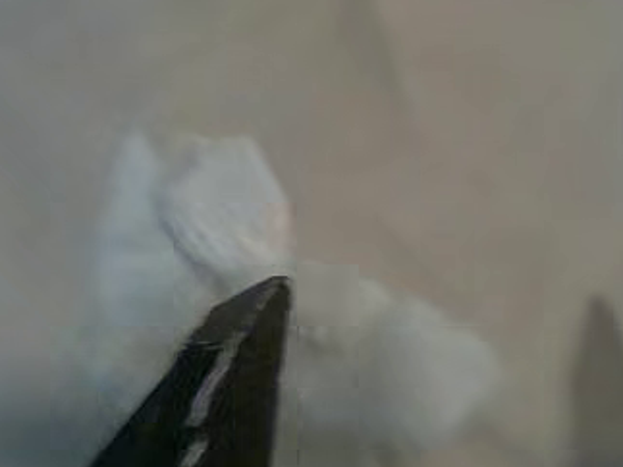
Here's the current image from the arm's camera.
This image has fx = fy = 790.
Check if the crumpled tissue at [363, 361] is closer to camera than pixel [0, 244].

yes

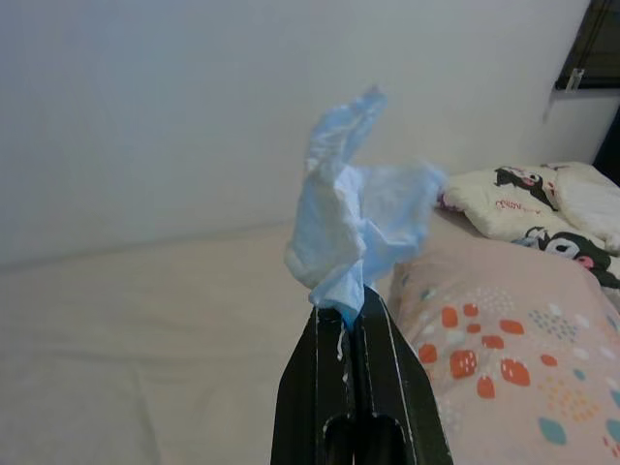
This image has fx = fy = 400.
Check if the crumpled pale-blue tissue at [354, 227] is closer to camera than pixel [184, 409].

yes

